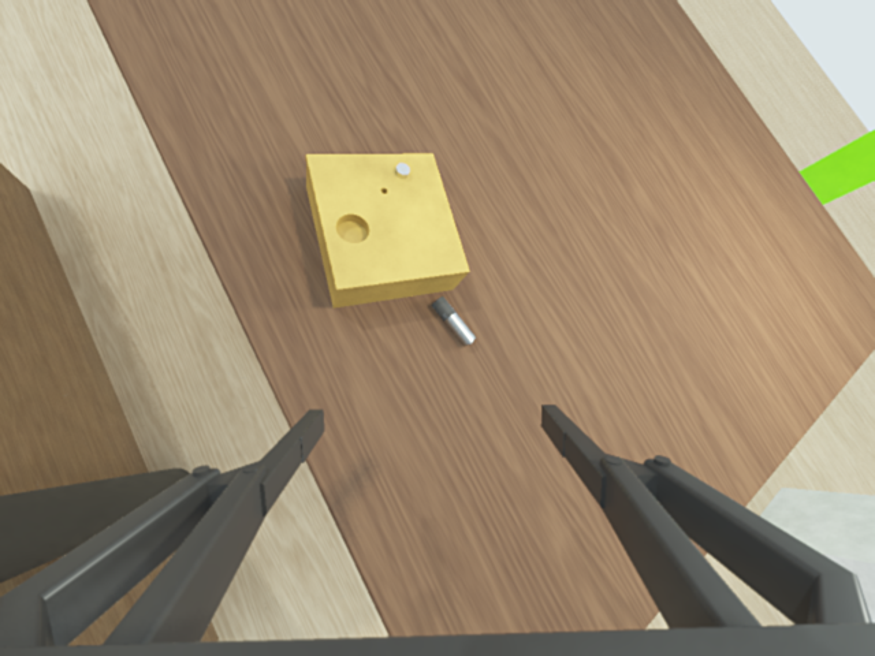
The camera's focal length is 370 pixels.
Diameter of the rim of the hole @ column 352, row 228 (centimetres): 3
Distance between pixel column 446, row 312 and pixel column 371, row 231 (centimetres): 10
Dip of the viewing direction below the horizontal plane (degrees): 65
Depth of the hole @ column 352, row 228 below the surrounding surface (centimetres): 1
